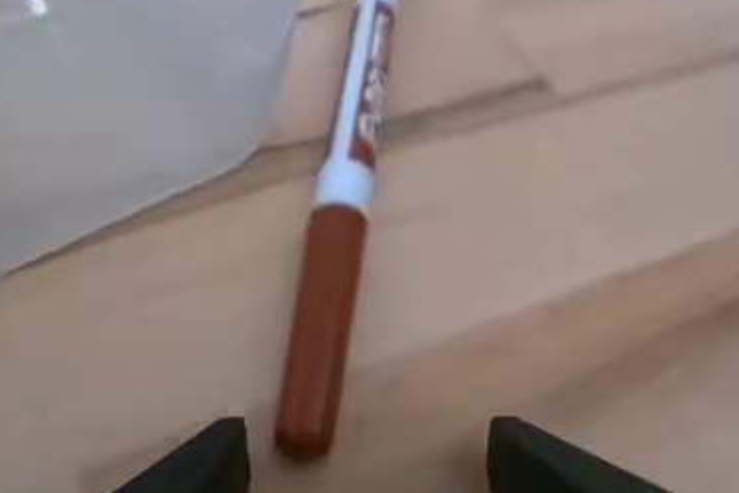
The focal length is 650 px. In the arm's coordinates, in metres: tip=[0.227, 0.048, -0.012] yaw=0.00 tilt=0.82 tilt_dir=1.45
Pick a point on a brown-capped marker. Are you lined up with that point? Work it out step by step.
Brown-capped marker: pixel (339, 263)
Where the gripper would land if lowered straight down: (372, 454)
Offset right in the picture ≈ -0.006 m
Offset up in the picture ≈ 0.032 m
Picture right, in the arm's axes = (cos(yaw), sin(yaw)) = (cos(0.00), sin(0.00)) = (1.000, 0.000)
Picture up, in the arm's axes = (-sin(yaw), cos(yaw)) = (0.000, 1.000)
Move = offset right · picture right + offset up · picture up = -0.006 · (1.000, 0.000) + 0.032 · (0.000, 1.000) = (-0.006, 0.032) m
New position = tip + move = (0.227, 0.048) + (-0.006, 0.032) = (0.221, 0.080) m
Distance to move = √((-0.006)² + 0.032²) = 0.033 m
Lined up (within 0.02 m)? 0.033 ≥ 0.02, so no
